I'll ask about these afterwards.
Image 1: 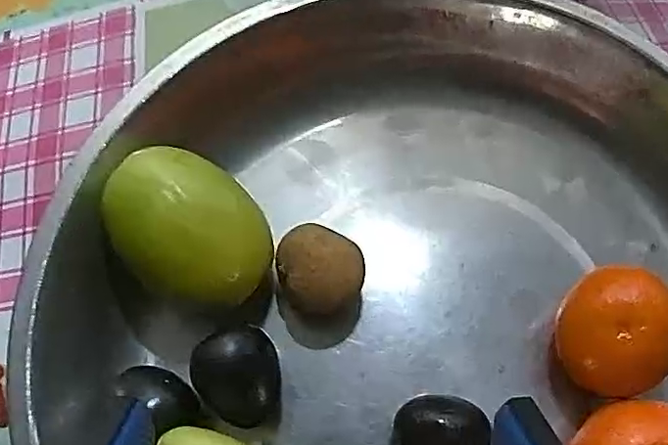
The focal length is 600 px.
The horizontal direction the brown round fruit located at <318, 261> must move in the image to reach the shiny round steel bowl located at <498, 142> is right.
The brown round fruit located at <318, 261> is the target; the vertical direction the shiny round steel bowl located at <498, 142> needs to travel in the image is down.
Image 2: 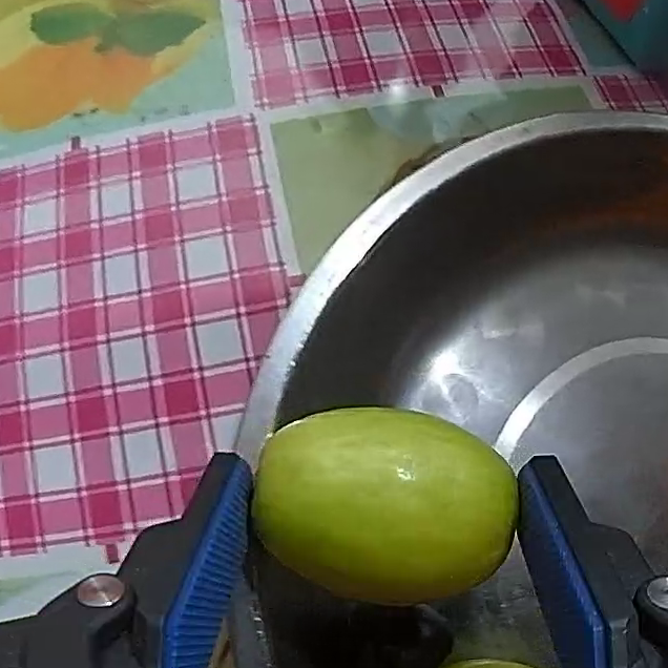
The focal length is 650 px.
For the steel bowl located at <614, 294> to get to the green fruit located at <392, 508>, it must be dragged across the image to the left.
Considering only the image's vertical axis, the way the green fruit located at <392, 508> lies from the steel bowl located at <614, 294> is down.
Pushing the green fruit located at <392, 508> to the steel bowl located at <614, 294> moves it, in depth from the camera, farther
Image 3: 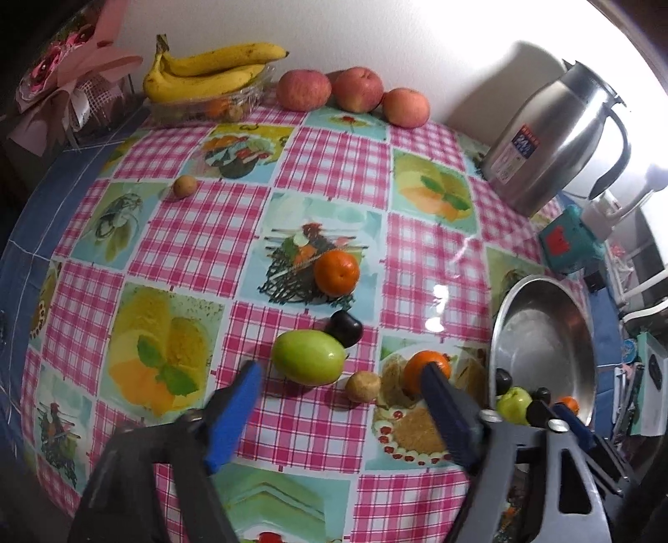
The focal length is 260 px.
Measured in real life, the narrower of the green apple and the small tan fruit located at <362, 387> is the small tan fruit.
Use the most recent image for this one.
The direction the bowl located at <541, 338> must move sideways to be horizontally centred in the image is left.
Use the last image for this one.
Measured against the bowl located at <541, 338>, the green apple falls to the left in the image.
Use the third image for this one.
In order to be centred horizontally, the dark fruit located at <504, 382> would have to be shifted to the left.
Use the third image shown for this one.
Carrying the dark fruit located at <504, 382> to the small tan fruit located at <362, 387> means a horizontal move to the left in the frame.
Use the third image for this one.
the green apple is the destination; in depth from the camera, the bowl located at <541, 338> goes closer
